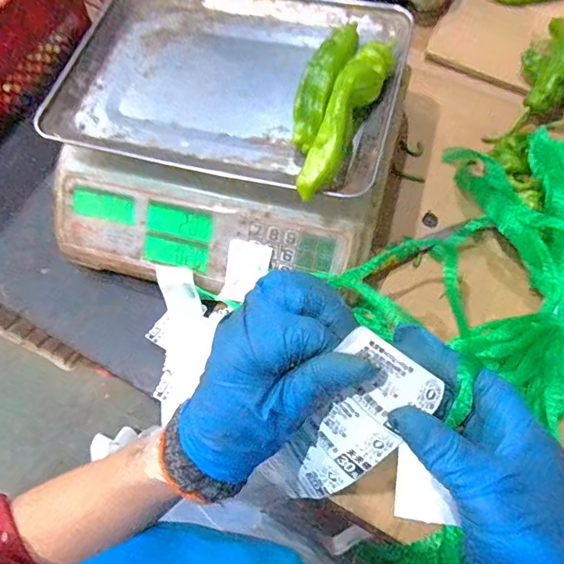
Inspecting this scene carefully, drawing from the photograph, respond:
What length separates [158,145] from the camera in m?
0.439

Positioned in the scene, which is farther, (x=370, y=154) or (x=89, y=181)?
(x=89, y=181)

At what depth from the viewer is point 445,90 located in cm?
58.9

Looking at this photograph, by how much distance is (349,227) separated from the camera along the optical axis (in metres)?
0.422

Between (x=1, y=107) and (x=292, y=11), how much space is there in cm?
40.7

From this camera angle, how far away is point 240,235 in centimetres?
44.8

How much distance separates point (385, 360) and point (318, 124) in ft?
0.830

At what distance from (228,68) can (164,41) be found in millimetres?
83

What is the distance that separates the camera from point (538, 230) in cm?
44.5

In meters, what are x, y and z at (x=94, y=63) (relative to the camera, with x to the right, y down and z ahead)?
(-0.198, -0.230, 0.483)

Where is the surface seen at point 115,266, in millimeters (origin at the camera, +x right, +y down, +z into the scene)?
(-180, -16, 496)

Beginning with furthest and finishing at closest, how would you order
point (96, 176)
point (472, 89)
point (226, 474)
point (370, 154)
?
point (472, 89)
point (96, 176)
point (370, 154)
point (226, 474)

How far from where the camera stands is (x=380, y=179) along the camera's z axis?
17.50 inches

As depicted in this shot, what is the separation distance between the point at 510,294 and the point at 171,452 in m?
0.382

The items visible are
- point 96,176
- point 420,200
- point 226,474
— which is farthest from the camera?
point 420,200

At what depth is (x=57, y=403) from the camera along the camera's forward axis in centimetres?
134.0

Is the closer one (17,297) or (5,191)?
(17,297)

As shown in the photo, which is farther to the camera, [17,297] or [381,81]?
[17,297]

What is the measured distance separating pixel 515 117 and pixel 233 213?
376 millimetres

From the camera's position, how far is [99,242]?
1.591 feet

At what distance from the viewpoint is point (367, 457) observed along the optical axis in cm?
26.0

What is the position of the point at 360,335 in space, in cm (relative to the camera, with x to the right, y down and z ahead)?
(3.9, 2.7, 23.2)

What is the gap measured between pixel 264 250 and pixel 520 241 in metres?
0.253
